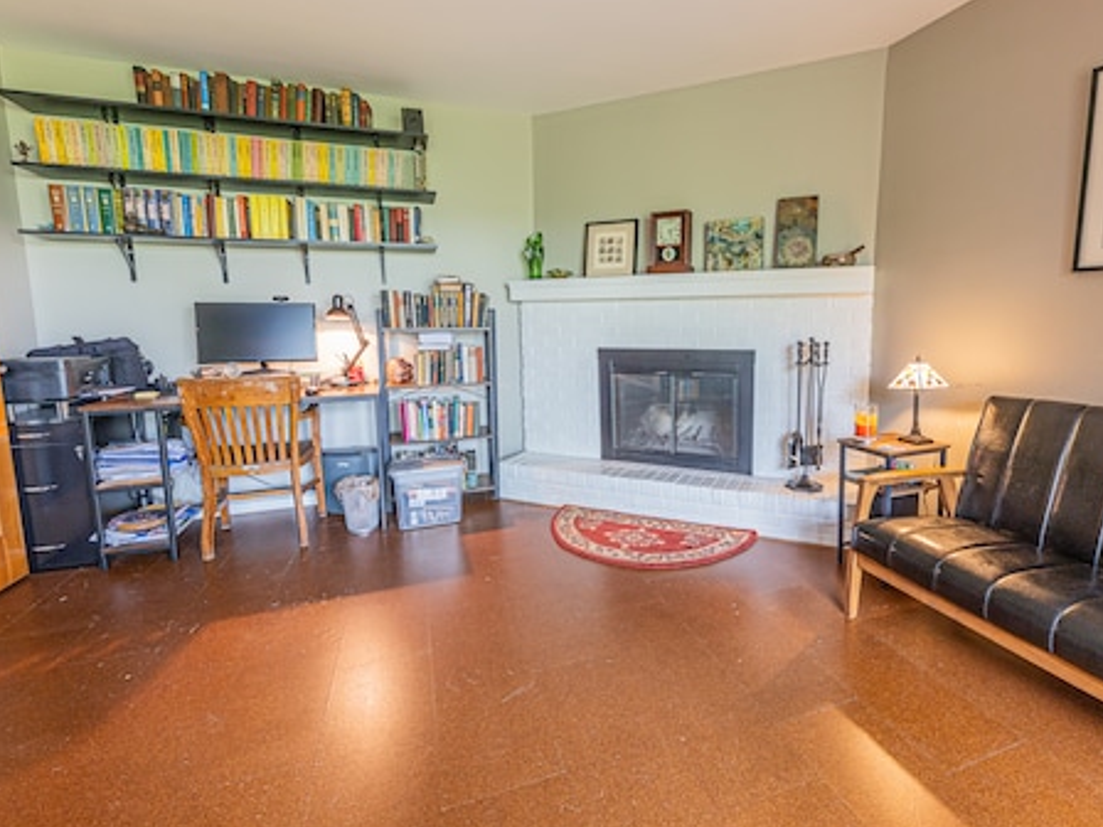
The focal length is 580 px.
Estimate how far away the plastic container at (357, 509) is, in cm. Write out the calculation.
Edges: (357, 475), (357, 536)
Physical span ≈ 32.4 cm
Apparent span = 536 − 475 = 61 px
Depth = focal length × physical span / apparent span = 580 × 32.4 / 61 = 308.1 cm
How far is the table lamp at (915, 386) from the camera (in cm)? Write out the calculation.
Edges: (918, 355), (918, 444)
Physical span ≈ 37.9 cm
Apparent span = 444 − 355 = 89 px
Depth = focal length × physical span / apparent span = 580 × 37.9 / 89 = 247.0 cm
